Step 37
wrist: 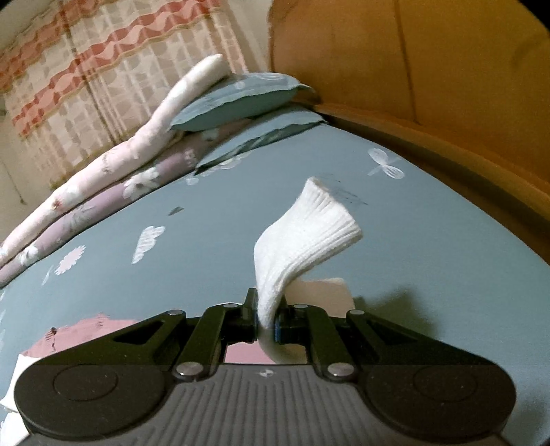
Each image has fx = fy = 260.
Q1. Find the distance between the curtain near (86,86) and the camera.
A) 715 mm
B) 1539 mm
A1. B

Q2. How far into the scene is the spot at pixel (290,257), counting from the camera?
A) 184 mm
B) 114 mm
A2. B

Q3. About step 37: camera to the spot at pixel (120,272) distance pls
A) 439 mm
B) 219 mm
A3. A

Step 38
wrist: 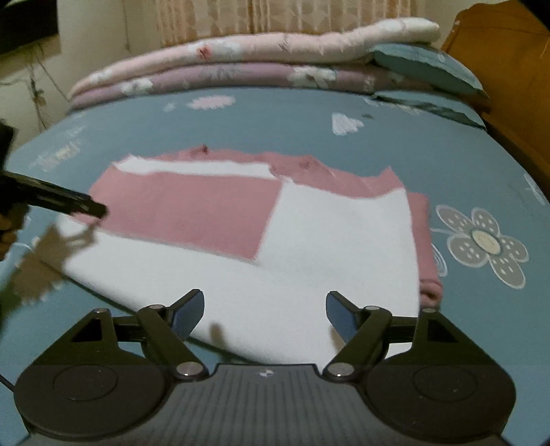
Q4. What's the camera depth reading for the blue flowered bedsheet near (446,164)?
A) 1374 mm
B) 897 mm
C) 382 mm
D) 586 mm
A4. C

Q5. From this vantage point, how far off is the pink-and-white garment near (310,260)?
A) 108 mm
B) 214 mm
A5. B

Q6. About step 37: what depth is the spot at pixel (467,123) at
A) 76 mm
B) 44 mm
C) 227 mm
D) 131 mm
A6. C

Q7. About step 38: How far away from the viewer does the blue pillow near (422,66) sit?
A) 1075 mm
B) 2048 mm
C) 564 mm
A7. C

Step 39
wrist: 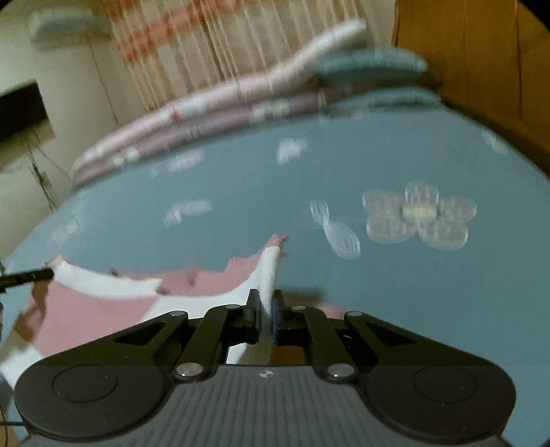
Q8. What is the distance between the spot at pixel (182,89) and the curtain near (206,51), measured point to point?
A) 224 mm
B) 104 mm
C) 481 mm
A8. C

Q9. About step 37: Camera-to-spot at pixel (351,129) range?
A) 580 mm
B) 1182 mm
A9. A

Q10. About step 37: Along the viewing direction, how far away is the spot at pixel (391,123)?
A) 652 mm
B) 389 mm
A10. B

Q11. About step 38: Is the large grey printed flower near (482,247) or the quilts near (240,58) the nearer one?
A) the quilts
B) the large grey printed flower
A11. B

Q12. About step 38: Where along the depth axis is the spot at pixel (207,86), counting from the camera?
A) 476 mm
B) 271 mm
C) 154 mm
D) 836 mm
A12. D

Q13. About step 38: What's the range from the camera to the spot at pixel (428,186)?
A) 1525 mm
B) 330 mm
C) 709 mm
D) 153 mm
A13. B

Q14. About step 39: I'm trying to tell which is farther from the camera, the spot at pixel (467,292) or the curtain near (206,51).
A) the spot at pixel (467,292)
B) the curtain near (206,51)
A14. B

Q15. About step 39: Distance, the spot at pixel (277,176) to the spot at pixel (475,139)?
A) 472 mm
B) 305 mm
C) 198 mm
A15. A

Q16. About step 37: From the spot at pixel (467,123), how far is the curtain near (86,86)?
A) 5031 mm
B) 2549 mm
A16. B

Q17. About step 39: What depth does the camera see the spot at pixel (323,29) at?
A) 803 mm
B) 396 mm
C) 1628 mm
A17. C

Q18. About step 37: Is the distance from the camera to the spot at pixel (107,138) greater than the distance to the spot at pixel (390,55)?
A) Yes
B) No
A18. A

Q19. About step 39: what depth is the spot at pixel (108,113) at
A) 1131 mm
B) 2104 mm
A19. B

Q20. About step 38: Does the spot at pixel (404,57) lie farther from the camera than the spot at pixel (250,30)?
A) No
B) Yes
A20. A

